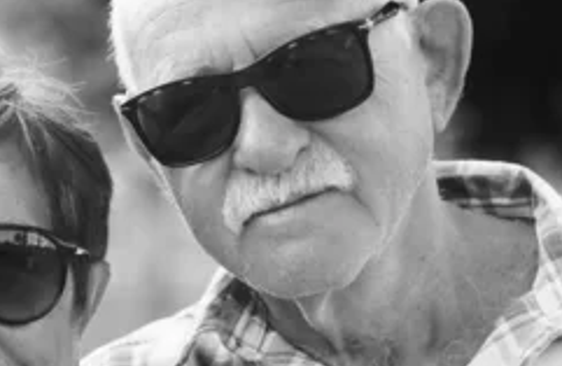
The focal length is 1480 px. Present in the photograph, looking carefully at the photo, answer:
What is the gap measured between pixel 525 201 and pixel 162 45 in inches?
30.3

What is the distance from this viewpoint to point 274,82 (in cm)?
219

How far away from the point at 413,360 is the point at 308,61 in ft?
1.81

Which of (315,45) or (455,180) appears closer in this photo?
(315,45)

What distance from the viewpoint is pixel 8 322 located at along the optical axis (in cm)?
210

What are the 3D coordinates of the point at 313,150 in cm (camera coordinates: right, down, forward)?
(5, -5, 223)

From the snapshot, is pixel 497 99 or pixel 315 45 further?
pixel 497 99

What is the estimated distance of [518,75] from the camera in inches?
443

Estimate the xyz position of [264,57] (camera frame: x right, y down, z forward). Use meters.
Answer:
(-0.02, -0.19, 2.19)

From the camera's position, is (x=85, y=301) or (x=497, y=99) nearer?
(x=85, y=301)

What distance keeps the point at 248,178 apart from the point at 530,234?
63cm

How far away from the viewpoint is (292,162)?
2203mm

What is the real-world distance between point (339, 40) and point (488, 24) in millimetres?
8162

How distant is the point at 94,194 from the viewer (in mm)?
2295

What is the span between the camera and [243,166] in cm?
221

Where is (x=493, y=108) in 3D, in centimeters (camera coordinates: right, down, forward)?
(167, -59, 1182)

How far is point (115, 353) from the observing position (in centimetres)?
254

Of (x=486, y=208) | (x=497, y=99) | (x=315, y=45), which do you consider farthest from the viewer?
(x=497, y=99)

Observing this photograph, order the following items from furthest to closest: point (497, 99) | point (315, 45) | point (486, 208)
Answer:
point (497, 99) → point (486, 208) → point (315, 45)

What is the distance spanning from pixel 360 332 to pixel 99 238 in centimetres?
45

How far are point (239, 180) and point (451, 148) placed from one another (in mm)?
12508

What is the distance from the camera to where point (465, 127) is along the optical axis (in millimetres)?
12782

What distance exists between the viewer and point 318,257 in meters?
2.23
